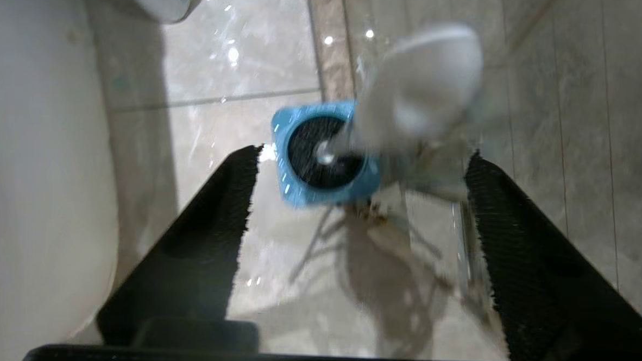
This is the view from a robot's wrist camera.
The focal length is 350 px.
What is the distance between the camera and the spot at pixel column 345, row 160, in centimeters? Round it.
36 centimeters.
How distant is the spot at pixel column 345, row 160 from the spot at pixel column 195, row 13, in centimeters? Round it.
32 centimeters.
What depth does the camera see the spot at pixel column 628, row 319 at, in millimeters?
68 millimeters.
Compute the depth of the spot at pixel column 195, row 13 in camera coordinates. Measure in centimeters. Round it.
49 centimeters.
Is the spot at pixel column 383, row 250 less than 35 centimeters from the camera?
No.
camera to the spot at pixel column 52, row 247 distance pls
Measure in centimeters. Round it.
36 centimeters.
